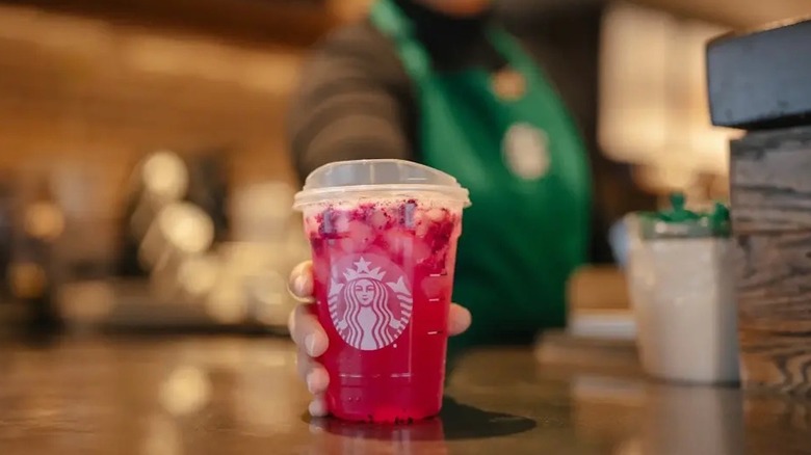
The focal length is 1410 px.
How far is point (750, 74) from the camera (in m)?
0.905
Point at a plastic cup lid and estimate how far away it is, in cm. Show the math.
Position in the image: (376, 182)
Endpoints: (306, 182), (458, 182)
Size in pixels = 458 − 306 = 152 px
Physical size ≈ 8.7 cm
Depth = focal length × physical size ÷ size in pixels = 1410 × 8.7 ÷ 152 = 80.7 cm
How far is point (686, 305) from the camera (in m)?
0.980
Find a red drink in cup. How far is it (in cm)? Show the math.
Position in the image: (383, 283)
Endpoints: (381, 160), (387, 420)
Size in pixels = √((387 − 381)² + (420 − 160)²) = 260 px
Physical size ≈ 14.8 cm
Depth = focal length × physical size ÷ size in pixels = 1410 × 14.8 ÷ 260 = 80.3 cm
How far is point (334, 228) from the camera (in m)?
0.806
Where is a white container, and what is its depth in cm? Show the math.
Position in the image: (684, 296)
Endpoints: (676, 198), (699, 381)
Size in pixels = √((699 − 676)² + (381 − 198)²) = 184 px
Physical size ≈ 12.9 cm
Depth = focal length × physical size ÷ size in pixels = 1410 × 12.9 ÷ 184 = 98.9 cm
